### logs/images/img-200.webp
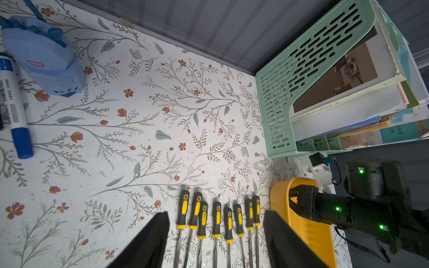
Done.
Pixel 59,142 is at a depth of 22.4 cm.
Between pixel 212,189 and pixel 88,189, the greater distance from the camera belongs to pixel 212,189.
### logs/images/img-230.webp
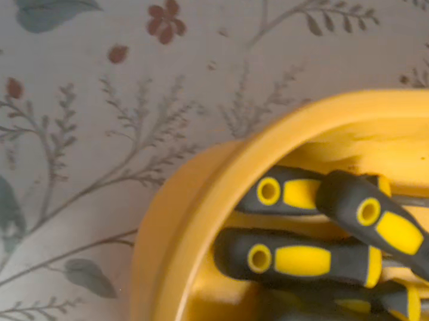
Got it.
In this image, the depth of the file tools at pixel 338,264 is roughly 14.6 cm.
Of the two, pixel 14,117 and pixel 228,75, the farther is pixel 228,75.
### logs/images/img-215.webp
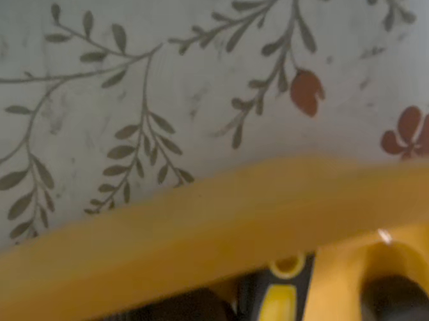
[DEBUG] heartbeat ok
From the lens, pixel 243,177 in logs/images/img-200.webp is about 37.2 cm away.
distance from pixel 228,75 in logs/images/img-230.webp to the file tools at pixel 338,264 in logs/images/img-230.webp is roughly 7.7 cm
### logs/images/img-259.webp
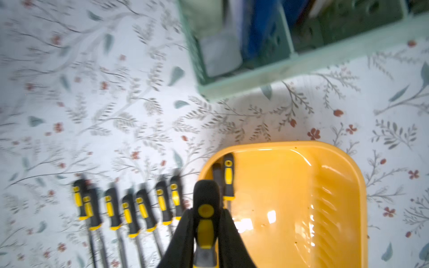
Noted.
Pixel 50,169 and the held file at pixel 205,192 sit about 33.7 cm from each other.
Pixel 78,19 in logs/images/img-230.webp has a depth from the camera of 14.6 cm.
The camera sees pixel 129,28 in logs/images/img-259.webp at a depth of 23.3 cm.
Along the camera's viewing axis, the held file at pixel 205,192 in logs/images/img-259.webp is 7.6 cm out.
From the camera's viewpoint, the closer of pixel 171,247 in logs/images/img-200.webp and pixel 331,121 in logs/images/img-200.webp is pixel 171,247 in logs/images/img-200.webp.
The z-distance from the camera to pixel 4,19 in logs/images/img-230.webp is 13.7 cm.
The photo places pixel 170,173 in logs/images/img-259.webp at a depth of 23.8 cm.
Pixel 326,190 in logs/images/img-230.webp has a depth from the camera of 13.8 cm.
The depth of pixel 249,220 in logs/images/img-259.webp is 22.2 cm.
